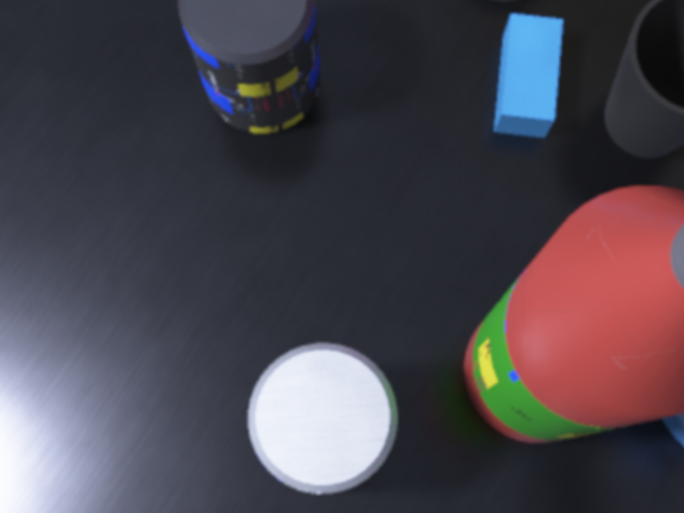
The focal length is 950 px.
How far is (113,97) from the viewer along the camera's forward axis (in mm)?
626

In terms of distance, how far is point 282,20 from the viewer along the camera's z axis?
517mm

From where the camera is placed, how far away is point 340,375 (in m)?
0.472

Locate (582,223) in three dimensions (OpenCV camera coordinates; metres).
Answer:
(0.089, -0.012, 0.352)

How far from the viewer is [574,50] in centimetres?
63.1

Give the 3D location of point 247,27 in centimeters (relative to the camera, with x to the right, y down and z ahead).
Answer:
(-5.1, -12.3, 51.6)

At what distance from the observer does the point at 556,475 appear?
56.7cm

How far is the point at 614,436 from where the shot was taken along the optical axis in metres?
0.572

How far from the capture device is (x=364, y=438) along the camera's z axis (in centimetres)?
46.4

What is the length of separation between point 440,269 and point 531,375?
0.658 feet

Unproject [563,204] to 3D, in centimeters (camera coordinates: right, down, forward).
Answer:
(14.1, -3.3, 60.6)

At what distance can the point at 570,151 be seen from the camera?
615 millimetres

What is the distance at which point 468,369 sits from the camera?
1.845ft
